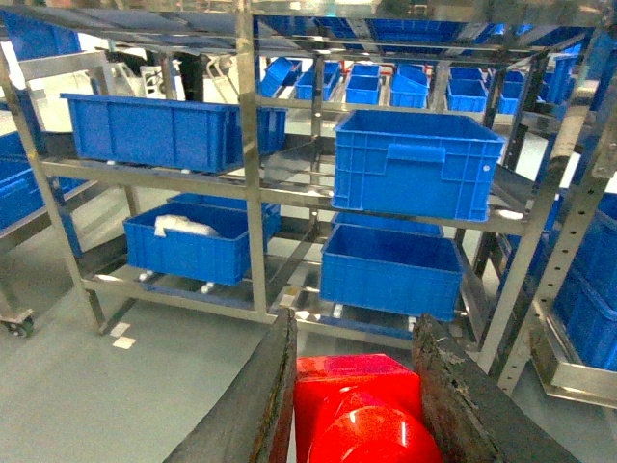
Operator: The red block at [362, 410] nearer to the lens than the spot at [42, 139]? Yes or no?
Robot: Yes.
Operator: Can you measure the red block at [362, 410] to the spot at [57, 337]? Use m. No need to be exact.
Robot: About 1.69 m, straight-line.
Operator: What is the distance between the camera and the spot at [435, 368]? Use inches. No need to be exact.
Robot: I'd say 3 in.
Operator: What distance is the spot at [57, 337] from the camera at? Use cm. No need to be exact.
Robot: 143 cm.
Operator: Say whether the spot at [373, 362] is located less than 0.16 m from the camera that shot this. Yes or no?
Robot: Yes.
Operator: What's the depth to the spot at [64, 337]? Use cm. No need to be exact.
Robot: Close to 144 cm.
